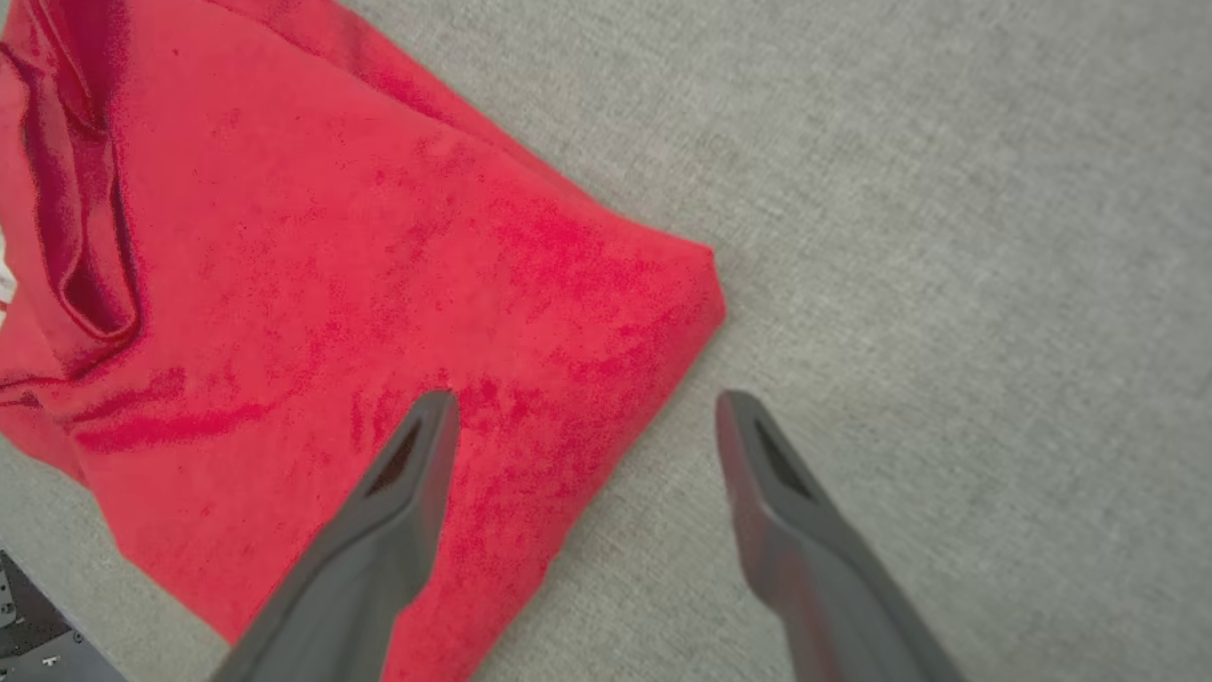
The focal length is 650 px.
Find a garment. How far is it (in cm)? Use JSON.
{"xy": [329, 272], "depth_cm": 16.8}
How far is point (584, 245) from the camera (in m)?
0.161
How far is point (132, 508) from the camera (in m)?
0.173
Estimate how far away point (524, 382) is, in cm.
16.1
